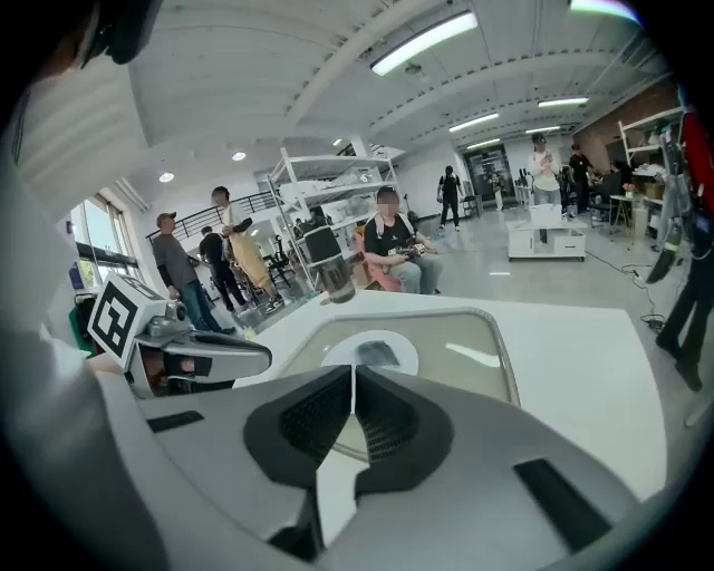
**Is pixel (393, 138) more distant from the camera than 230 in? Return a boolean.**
False

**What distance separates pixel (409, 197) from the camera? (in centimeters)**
547.6 cm.

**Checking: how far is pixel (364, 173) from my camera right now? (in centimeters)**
233.2 cm.

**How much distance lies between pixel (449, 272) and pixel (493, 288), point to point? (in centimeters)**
71.0 cm.

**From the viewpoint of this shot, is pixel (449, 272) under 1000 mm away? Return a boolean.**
False

